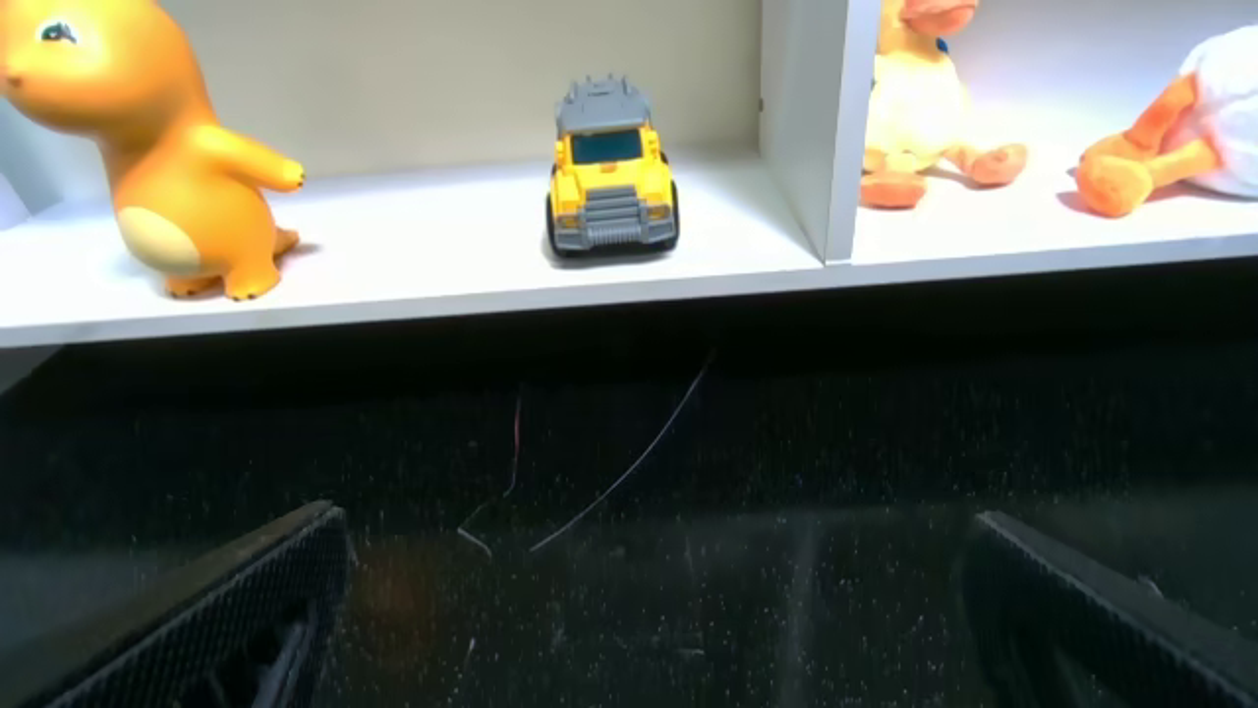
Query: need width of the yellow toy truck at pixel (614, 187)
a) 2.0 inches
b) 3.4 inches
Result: a
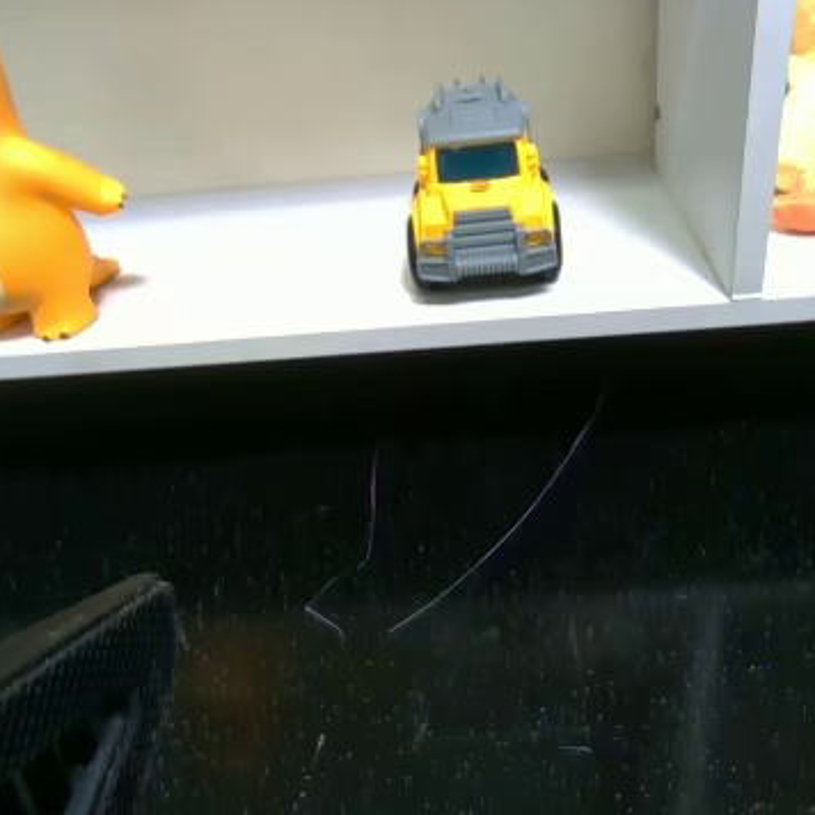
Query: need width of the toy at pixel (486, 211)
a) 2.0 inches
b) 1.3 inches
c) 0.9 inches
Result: a
